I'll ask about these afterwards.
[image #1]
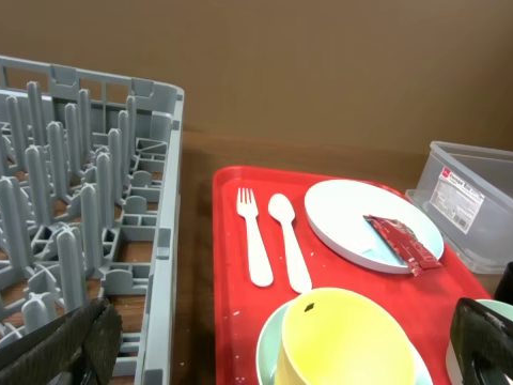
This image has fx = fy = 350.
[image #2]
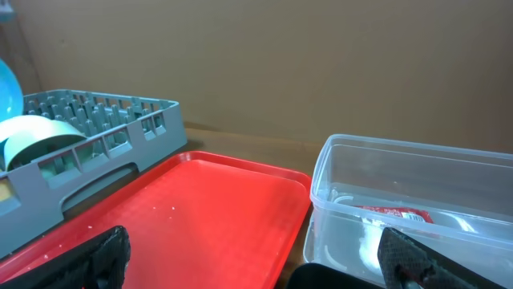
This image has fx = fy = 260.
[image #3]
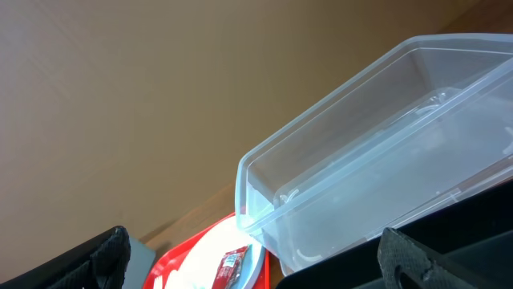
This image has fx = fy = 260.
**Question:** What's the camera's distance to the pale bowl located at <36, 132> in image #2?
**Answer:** 37 centimeters.

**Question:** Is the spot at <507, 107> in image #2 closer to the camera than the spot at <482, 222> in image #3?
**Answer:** Nope.

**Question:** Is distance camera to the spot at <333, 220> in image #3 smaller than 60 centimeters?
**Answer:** Yep.

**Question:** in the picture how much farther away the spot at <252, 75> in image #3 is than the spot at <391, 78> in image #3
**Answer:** 18 centimeters.

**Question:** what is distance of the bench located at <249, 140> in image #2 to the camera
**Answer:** 64 centimeters.

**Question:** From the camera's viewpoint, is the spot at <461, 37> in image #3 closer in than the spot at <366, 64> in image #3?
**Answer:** Yep.

